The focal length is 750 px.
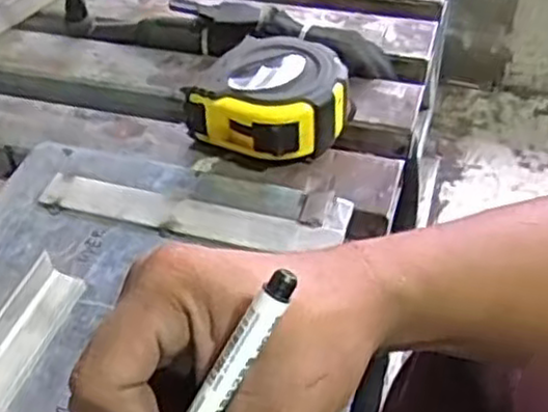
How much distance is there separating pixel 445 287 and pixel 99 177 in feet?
0.712

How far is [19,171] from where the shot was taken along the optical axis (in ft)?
1.480

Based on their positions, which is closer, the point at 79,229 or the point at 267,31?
the point at 79,229

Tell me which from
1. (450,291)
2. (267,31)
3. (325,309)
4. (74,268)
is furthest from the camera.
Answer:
(267,31)

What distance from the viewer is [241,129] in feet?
1.433

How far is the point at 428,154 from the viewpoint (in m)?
1.681

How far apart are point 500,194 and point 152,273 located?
1.401 metres

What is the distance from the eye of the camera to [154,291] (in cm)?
27.2

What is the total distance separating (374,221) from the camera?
16.48 inches

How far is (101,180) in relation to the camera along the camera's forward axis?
1.441 ft

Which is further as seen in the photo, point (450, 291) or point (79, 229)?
point (79, 229)

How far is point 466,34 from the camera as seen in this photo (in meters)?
1.688

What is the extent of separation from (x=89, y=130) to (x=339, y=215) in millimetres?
178

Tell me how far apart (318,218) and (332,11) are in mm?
214

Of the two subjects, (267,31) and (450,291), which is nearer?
(450,291)

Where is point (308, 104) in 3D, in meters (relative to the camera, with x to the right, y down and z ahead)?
(0.019, -0.058, 0.420)

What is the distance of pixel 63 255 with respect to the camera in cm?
40.0

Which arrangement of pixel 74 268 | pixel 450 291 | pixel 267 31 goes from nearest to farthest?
pixel 450 291 < pixel 74 268 < pixel 267 31

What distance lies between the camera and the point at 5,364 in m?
0.352

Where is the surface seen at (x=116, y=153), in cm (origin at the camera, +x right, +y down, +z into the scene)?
(-9.8, -3.3, 46.0)

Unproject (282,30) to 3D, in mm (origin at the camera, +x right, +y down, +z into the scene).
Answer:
(5, -120, 505)

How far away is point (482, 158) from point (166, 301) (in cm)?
147.3

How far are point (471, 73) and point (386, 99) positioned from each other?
1.351 meters
